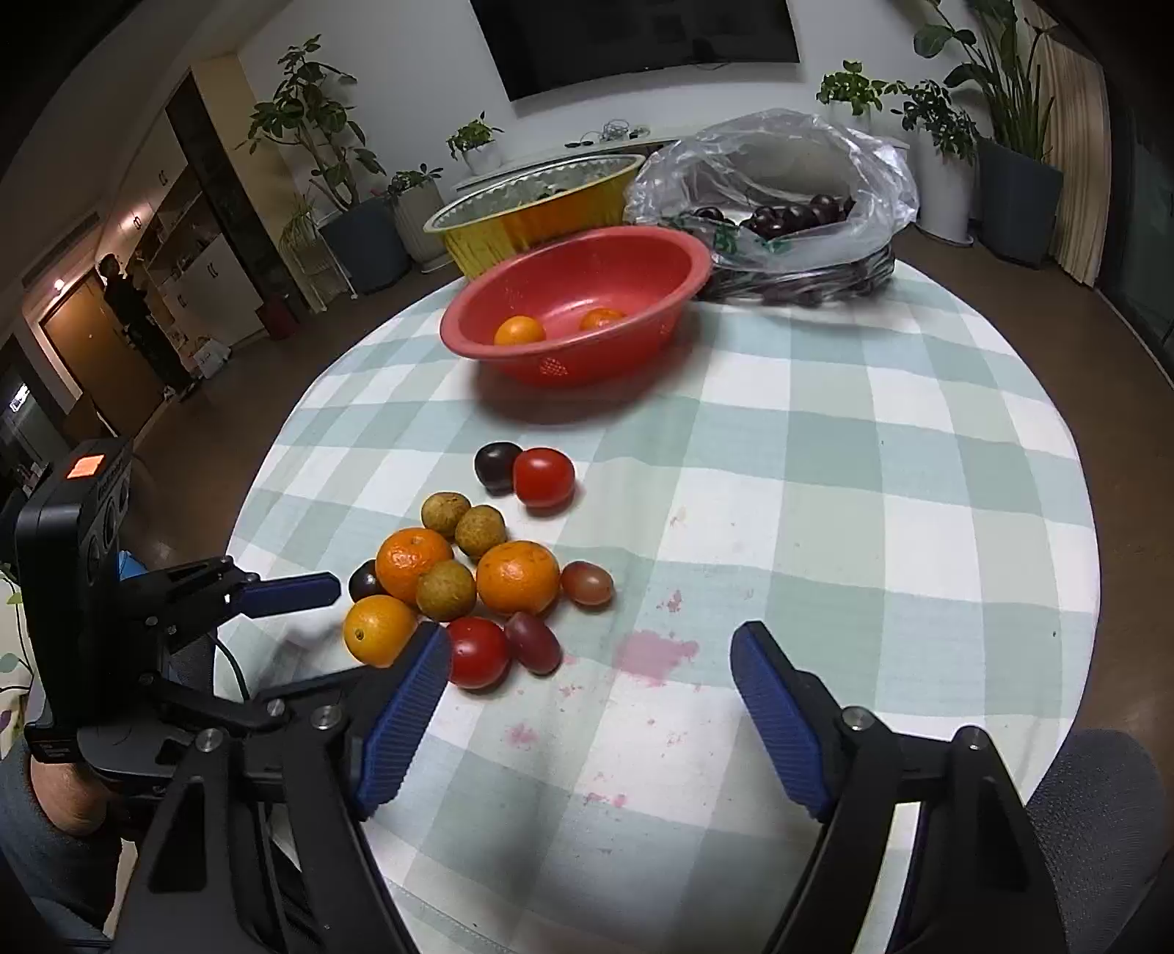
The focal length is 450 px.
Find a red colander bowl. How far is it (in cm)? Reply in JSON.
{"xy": [642, 273], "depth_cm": 33.3}
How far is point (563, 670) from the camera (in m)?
0.18
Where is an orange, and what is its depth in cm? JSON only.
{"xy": [519, 571], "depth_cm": 18.4}
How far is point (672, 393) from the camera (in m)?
0.27
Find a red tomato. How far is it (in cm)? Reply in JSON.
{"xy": [544, 475], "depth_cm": 22.1}
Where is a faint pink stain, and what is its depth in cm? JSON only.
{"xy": [646, 654], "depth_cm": 17.7}
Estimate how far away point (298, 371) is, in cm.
190.9
